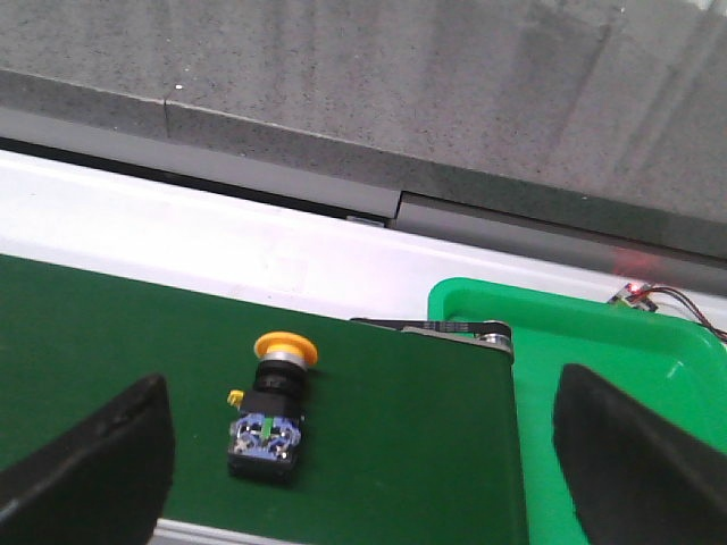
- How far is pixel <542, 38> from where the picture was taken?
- 74.4 cm
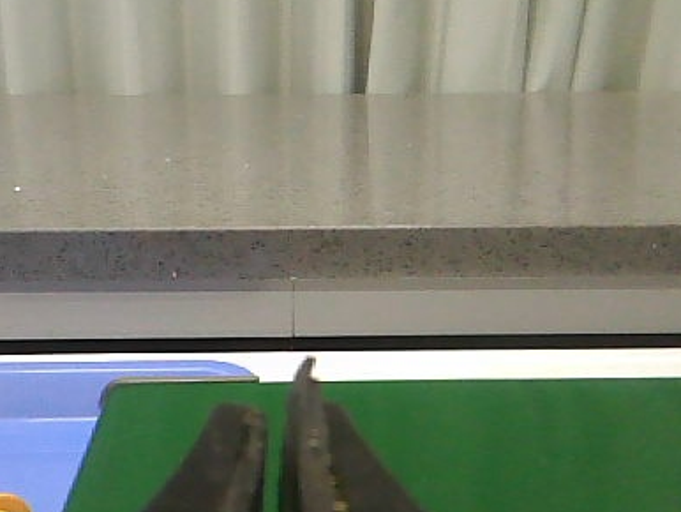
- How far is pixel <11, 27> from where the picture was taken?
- 112.5 cm
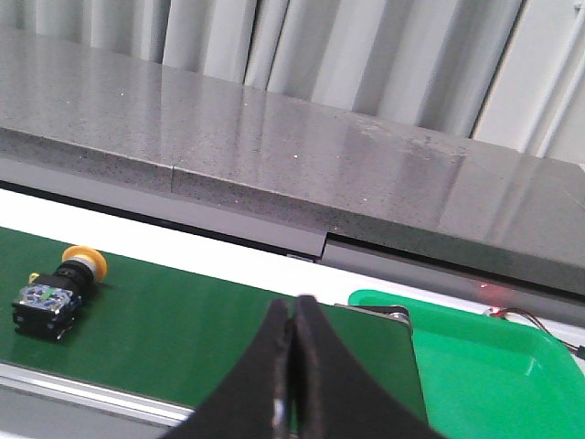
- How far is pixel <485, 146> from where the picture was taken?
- 110.4 cm
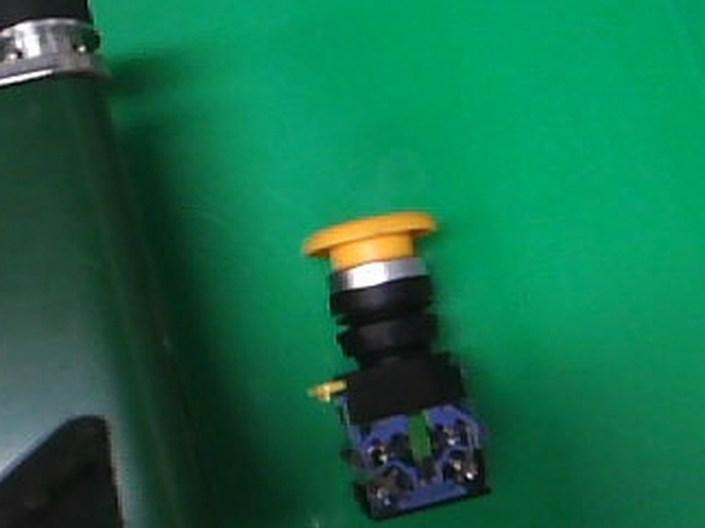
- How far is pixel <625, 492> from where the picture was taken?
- 31.1 cm
